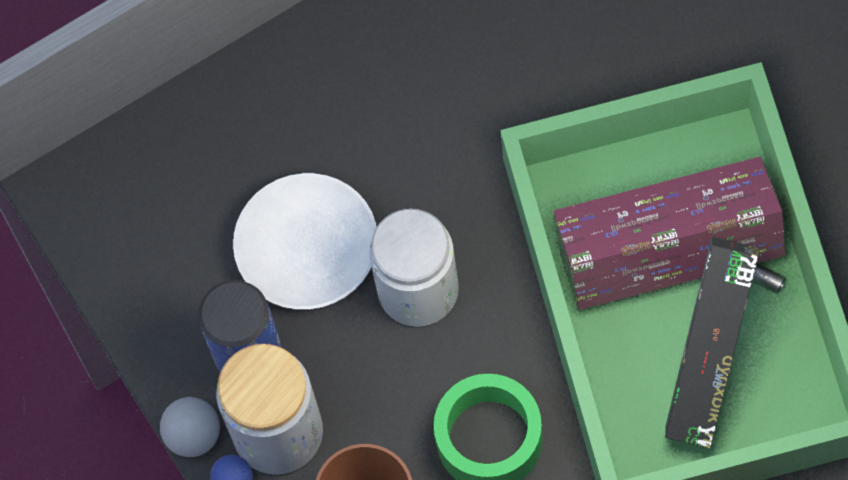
Between the jar at (414, 267) and the box at (711, 342), the distance is 0.28 metres.
From where the picture was taken, the spot at pixel (682, 310) is about 2.88 metres away.
Relative to the camera, the can at (235, 320) sits at a depth of 2.78 metres.
The jar at (414, 267) sits 2.78 metres from the camera.
The distance between the lens and the spot at pixel (593, 212) is 2.84 metres.
The box at (711, 342) sits 2.78 metres from the camera.
The estimated depth of the spot at pixel (332, 301) from the camera is 2.88 metres.
The z-distance from the camera to the spot at pixel (529, 3) is 3.01 metres.
